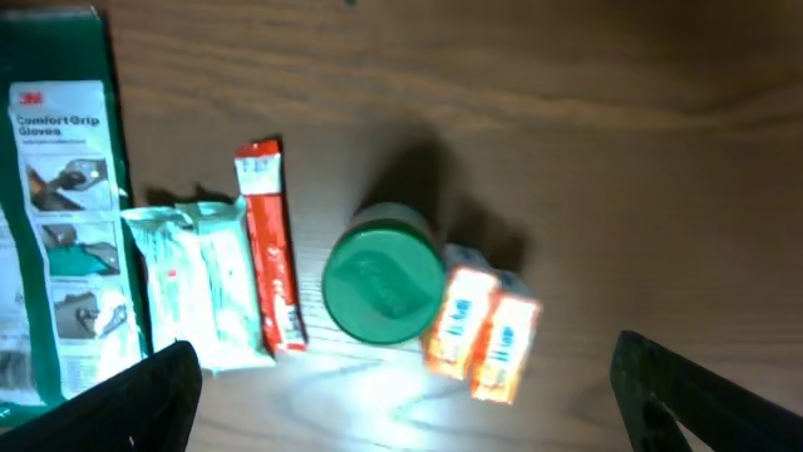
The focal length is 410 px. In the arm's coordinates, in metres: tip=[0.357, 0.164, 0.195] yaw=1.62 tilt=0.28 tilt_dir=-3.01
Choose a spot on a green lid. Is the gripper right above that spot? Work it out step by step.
Green lid: pixel (383, 274)
Going straight down, the gripper lands at: (404, 258)
Offset right in the image ≈ -0.010 m
Offset up in the image ≈ -0.008 m
Image right, in the arm's axes = (cos(yaw), sin(yaw)) = (cos(1.62), sin(1.62)) = (-0.049, 0.999)
Image up, in the arm's axes = (-sin(yaw), cos(yaw)) = (-0.999, -0.049)
Move = offset right × image right + offset up × image up = -0.010 × (-0.049, 0.999) + (-0.008) × (-0.999, -0.049) = (0.008, -0.010) m
Goal = tip + move = (0.357, 0.164) + (0.008, -0.010) = (0.365, 0.154) m
Length of the move = √(0.008² + (-0.010)²) = 0.013 m
Lined up (within 0.02 m)? 0.013 < 0.02, so yes
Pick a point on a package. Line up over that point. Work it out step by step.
Package: pixel (191, 237)
Going straight down, the gripper lands at: (404, 258)
Offset right in the image ≈ -0.144 m
Offset up in the image ≈ -0.003 m
Image right, in the arm's axes = (cos(yaw), sin(yaw)) = (cos(1.62), sin(1.62)) = (-0.049, 0.999)
Image up, in the arm's axes = (-sin(yaw), cos(yaw)) = (-0.999, -0.049)
Move = offset right × image right + offset up × image up = -0.144 × (-0.049, 0.999) + (-0.003) × (-0.999, -0.049) = (0.010, -0.144) m
Goal = tip + move = (0.357, 0.164) + (0.010, -0.144) = (0.367, 0.020) m
Length of the move = √(0.010² + (-0.144)²) = 0.144 m
Lined up already (within 0.02 m)? 0.144 ≥ 0.02, so no
